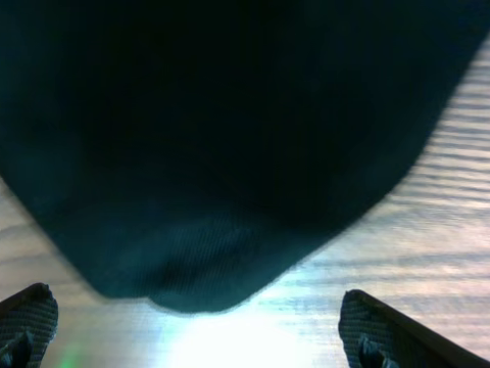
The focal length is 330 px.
Distance the end effector must still advance to draw level with the black garment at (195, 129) (millimetres)?
Answer: 16 mm
how about the black garment, up or down from the gripper's centerline in the gripper cam?
Answer: up
